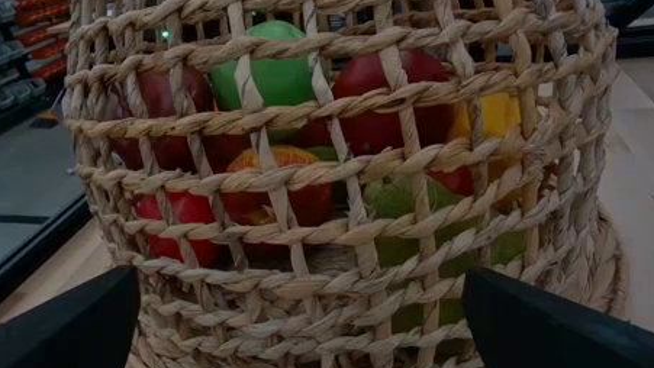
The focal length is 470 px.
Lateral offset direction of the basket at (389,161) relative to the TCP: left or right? Right
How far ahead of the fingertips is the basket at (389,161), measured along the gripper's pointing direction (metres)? ~0.071 m
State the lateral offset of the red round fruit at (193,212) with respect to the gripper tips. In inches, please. Left 1.7 in
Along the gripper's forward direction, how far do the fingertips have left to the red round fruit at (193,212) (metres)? ~0.096 m
